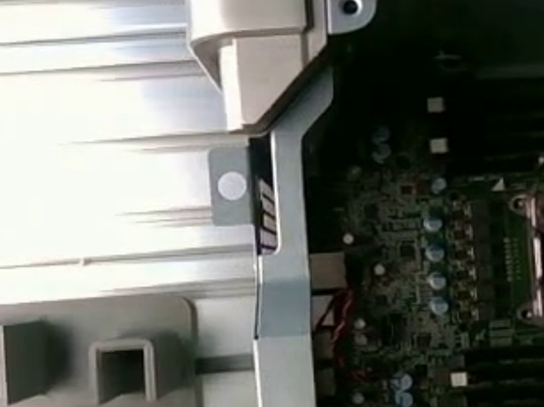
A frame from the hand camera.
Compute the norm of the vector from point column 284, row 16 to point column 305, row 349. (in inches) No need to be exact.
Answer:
~4 in.
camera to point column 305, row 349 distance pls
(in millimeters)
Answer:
~201 mm.
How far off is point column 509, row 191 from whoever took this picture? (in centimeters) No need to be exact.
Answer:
~35 cm.
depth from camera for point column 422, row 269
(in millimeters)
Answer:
~347 mm.
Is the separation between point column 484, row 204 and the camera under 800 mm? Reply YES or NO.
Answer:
YES.
